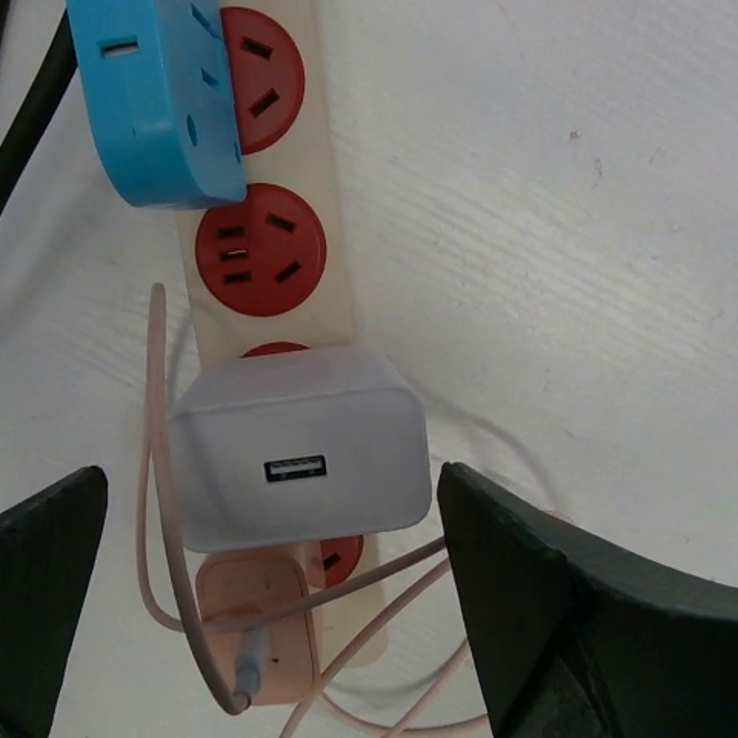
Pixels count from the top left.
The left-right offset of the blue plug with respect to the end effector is 0.7 inches left.
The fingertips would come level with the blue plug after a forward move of 1.2 inches.
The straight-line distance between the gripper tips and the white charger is 1.3 inches.
